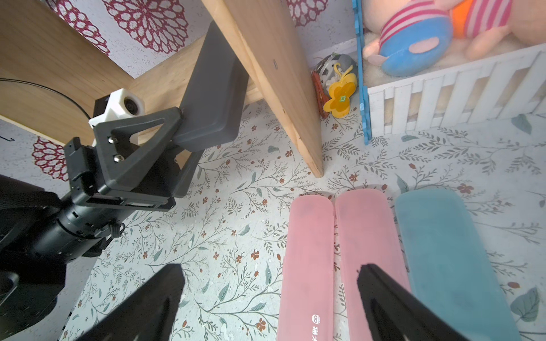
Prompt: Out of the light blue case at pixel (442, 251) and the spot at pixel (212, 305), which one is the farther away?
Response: The spot at pixel (212, 305).

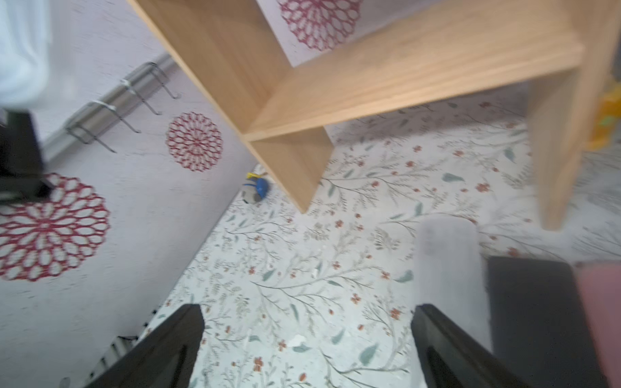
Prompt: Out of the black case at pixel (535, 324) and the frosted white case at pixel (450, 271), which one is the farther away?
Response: The frosted white case.

